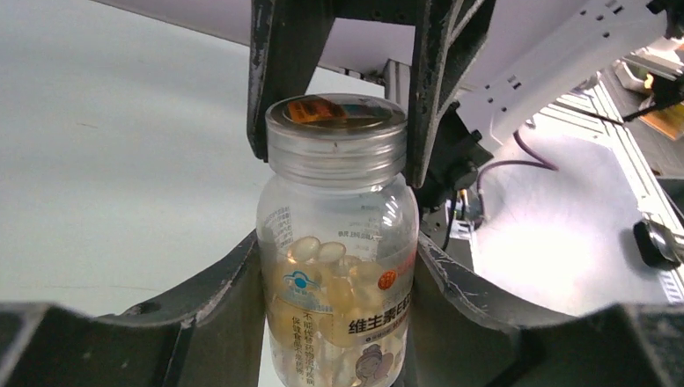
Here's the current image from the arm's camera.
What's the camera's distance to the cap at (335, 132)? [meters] The cap at (335, 132) sits about 0.093 m away.
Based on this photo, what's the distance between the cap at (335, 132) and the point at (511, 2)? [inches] Around 26.5 in.
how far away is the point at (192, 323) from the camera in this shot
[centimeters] Somewhere near 6.6 cm.
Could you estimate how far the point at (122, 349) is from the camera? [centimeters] Its depth is about 4.7 cm.
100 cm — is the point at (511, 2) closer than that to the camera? yes
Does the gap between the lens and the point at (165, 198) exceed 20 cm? yes
